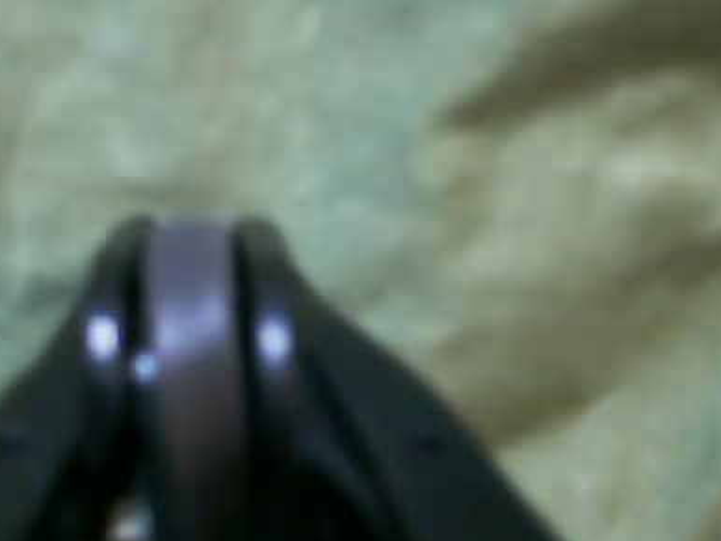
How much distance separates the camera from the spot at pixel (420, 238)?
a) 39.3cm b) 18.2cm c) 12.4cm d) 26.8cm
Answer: c) 12.4cm
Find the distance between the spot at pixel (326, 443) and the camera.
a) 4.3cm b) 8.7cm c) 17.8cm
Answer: b) 8.7cm
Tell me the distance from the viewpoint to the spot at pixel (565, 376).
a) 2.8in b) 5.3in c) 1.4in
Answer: b) 5.3in
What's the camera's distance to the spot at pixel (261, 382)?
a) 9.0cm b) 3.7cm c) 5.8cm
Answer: a) 9.0cm
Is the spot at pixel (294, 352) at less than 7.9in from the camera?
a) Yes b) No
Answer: a) Yes
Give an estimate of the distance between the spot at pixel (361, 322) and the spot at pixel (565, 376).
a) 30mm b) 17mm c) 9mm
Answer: a) 30mm
